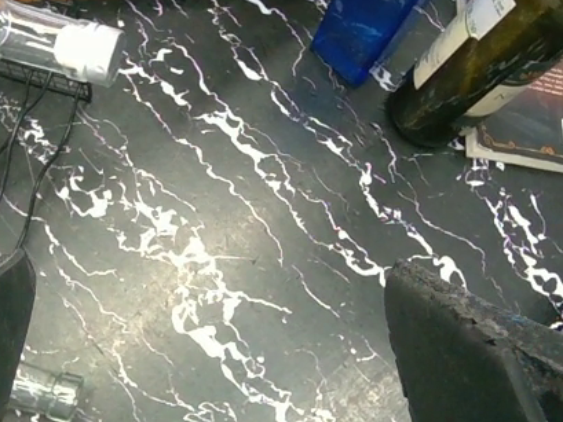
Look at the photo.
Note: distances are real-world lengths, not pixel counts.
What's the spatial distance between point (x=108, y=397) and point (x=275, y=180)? I get 21.6 cm.
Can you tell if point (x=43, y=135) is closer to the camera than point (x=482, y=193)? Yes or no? yes
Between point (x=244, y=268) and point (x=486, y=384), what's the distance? Around 37.7 cm, point to point.
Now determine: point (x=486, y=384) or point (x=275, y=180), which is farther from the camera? Probably point (x=275, y=180).
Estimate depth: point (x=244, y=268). It's 47.0 cm away.
